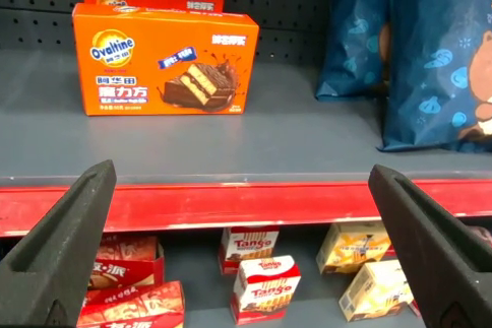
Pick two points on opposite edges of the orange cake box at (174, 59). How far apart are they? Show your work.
Physical size: about 17.3 cm
Opposite edges: (77, 59), (253, 59)
Apparent size = 253 - 77 = 176 px
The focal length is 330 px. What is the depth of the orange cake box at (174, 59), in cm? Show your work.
Depth = focal length * physical size / apparent size = 330 * 17.3 / 176 = 32.4 cm
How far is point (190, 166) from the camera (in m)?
0.30
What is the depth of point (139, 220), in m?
0.29
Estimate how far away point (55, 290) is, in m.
0.07
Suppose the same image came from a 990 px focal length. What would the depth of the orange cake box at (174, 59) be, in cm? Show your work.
Depth = focal length * physical size / apparent size = 990 * 17.3 / 176 = 97.3 cm
